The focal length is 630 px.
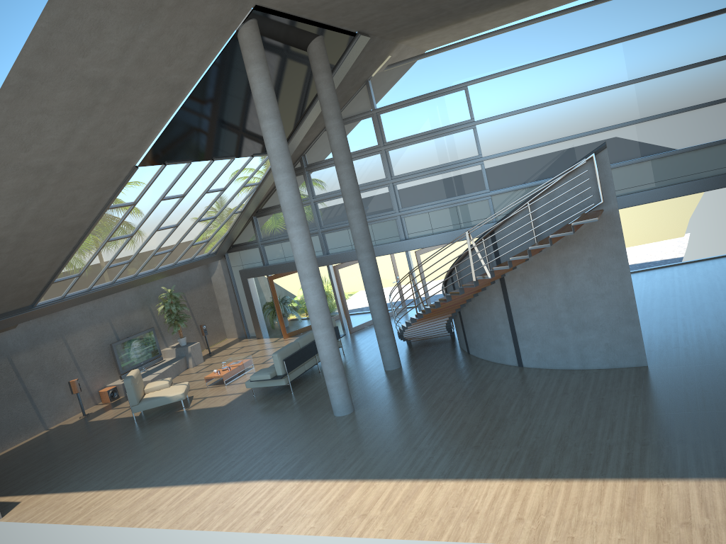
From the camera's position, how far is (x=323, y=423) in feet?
36.2

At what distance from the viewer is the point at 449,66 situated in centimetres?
1545

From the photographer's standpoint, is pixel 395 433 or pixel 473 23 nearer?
pixel 395 433

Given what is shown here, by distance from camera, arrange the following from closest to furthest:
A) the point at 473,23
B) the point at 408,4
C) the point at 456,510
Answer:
1. the point at 456,510
2. the point at 408,4
3. the point at 473,23

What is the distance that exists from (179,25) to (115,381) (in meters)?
11.0

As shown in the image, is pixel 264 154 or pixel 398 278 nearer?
pixel 264 154

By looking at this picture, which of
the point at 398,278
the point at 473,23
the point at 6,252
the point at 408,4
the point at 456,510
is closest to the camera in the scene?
the point at 456,510

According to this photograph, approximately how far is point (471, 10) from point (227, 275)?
11.2 metres

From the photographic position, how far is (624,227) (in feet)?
81.4

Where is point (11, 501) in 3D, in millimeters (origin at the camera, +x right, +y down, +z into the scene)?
(-6088, 3987, 10895)

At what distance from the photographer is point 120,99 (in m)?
9.88

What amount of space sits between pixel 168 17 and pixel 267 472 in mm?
6846

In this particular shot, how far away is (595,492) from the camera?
22.5 feet

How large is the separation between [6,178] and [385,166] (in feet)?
30.5

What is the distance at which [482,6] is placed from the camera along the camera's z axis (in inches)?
550

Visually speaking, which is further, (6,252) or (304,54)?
(304,54)

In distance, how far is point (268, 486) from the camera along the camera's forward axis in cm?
901

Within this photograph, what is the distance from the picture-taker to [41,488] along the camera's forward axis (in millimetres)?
11212

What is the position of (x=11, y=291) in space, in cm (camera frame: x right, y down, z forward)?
(-718, 40, 1286)

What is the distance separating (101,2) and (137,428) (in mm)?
8857

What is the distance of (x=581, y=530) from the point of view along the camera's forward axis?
6273 mm

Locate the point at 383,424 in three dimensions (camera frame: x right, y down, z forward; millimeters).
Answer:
(332, 2508, 10319)

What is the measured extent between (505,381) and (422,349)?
11.5ft
